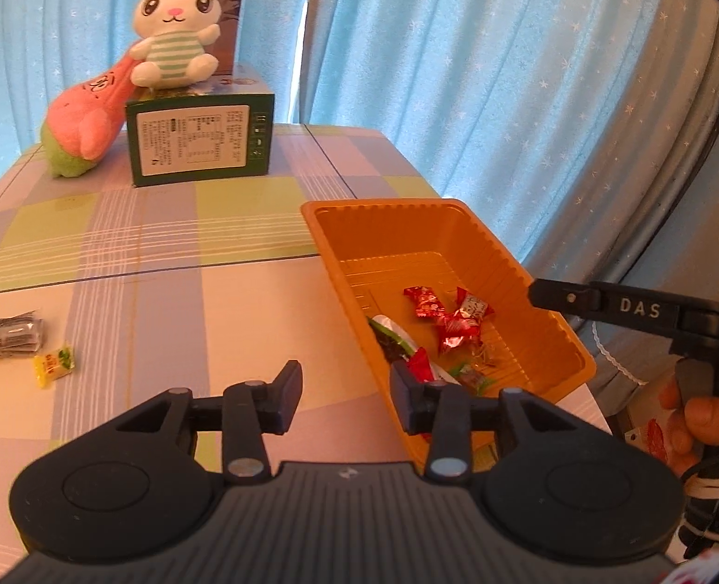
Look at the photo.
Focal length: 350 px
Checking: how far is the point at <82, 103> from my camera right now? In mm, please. 330 mm
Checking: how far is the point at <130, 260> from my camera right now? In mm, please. 314 mm
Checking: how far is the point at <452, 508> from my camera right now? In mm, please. 50 mm
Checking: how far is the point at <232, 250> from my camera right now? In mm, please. 358 mm
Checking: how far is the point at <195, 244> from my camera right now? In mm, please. 350 mm
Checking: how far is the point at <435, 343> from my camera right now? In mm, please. 334 mm
